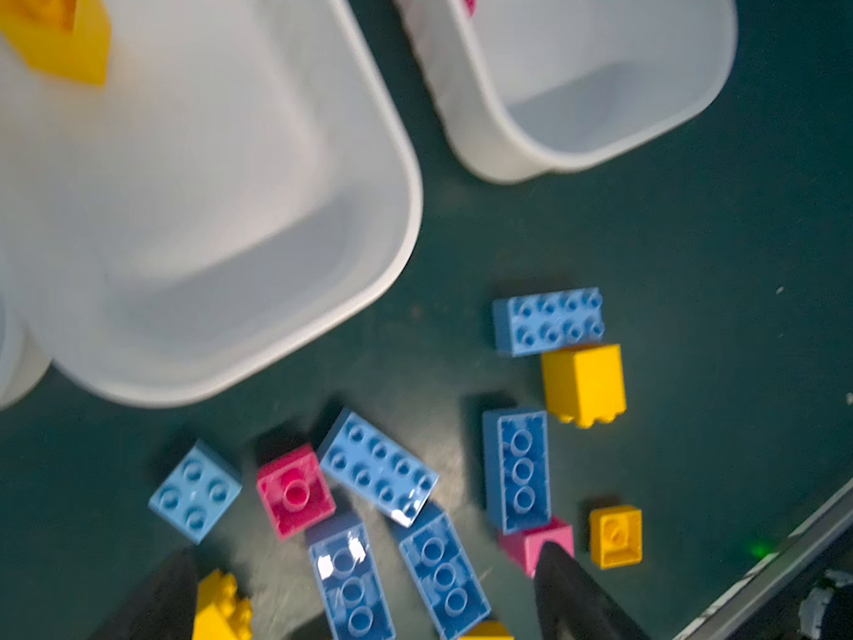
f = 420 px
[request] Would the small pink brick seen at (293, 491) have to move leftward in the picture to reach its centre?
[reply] No
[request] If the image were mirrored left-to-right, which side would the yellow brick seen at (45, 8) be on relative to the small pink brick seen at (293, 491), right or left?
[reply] Right
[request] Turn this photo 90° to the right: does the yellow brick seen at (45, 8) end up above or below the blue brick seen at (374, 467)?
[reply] Above
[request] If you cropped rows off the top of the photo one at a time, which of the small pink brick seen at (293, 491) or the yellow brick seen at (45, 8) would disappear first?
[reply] The yellow brick
